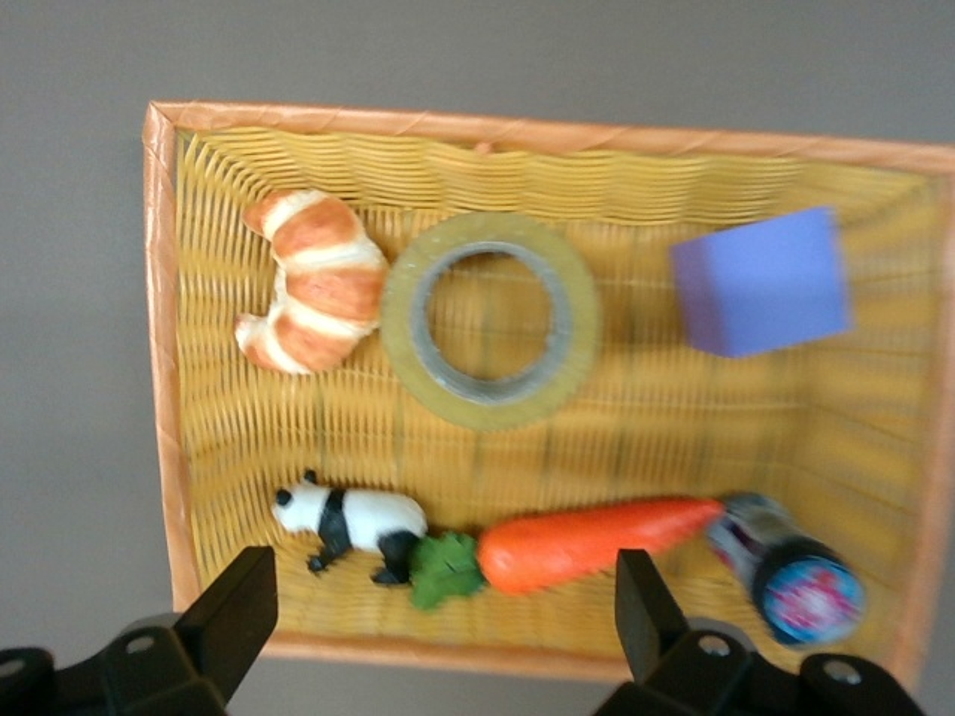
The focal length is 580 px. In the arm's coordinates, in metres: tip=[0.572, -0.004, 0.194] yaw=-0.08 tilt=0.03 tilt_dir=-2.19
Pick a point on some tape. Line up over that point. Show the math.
Tape: pixel (469, 402)
Where the gripper would land: (470, 430)
Gap right in the picture ≈ 0.001 m
Gap up in the picture ≈ 0.026 m
Picture right, in the arm's axes = (cos(yaw), sin(yaw)) = (cos(-0.08), sin(-0.08)) = (0.997, -0.080)
Picture up, in the arm's axes = (-sin(yaw), cos(yaw)) = (0.080, 0.997)
Move = gap right × picture right + gap up × picture up = 0.001 × (0.997, -0.080) + 0.026 × (0.080, 0.997) = (0.003, 0.026) m
Goal = tip + move = (0.572, -0.004) + (0.003, 0.026) = (0.575, 0.022) m
Length of the move = √(0.003² + 0.026²) = 0.026 m
Already lined up (within 0.02 m)? 0.026 ≥ 0.02, so no
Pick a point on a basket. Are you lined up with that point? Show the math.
Basket: pixel (833, 425)
Where the gripper would land: (470, 430)
Gap right in the picture ≈ 0.209 m
Gap up in the picture ≈ 0.004 m
Picture right, in the arm's axes = (cos(yaw), sin(yaw)) = (cos(-0.08), sin(-0.08)) = (0.997, -0.080)
Picture up, in the arm's axes = (-sin(yaw), cos(yaw)) = (0.080, 0.997)
Move = gap right × picture right + gap up × picture up = 0.209 × (0.997, -0.080) + 0.004 × (0.080, 0.997) = (0.209, -0.013) m
Goal = tip + move = (0.572, -0.004) + (0.209, -0.013) = (0.781, -0.017) m
Length of the move = √(0.209² + (-0.013)²) = 0.209 m
Lined up (within 0.02 m)? 0.209 ≥ 0.02, so no
